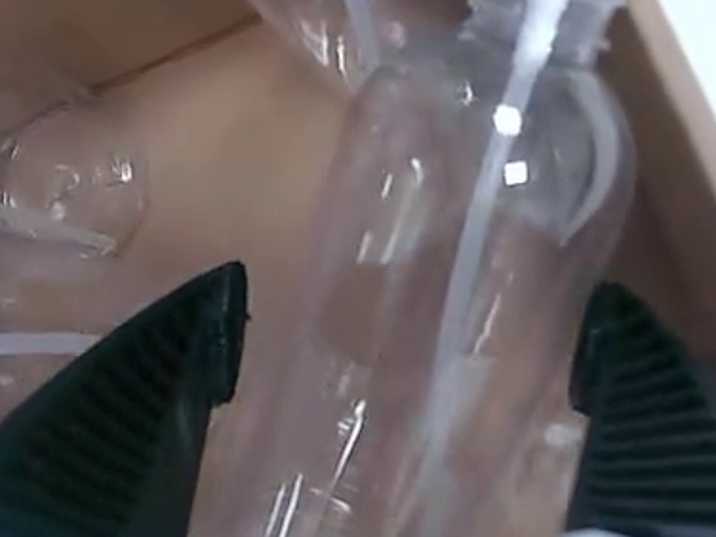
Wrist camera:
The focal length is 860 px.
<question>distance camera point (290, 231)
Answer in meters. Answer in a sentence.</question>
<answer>The camera is separated from point (290, 231) by 0.198 meters.</answer>
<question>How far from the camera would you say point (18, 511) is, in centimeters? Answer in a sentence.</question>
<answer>Relative to the camera, point (18, 511) sits at a depth of 8.6 centimeters.</answer>
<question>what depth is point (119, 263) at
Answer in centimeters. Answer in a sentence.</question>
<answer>Looking through the camera, point (119, 263) is about 21.0 centimeters away.</answer>
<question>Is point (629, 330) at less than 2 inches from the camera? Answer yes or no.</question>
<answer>No</answer>
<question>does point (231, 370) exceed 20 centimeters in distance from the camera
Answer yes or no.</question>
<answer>No</answer>
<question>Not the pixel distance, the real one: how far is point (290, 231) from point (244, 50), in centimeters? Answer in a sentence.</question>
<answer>The segment joining point (290, 231) and point (244, 50) has a length of 5.1 centimeters.</answer>
